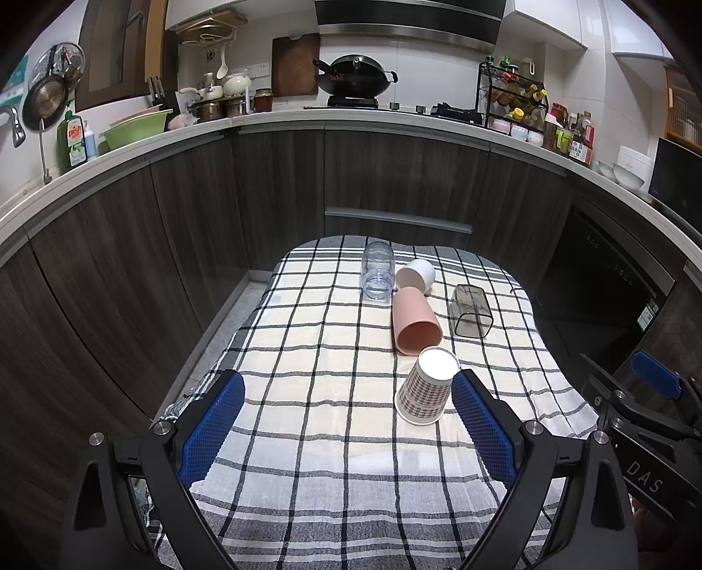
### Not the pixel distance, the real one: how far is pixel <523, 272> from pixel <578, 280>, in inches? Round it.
13 in

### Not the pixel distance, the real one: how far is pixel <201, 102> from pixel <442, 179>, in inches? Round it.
52 in

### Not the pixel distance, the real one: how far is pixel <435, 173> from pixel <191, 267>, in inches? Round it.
36 in

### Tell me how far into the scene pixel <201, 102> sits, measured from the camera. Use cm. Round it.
102 cm

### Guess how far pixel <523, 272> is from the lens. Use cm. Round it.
104 cm

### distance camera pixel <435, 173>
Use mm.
867 mm

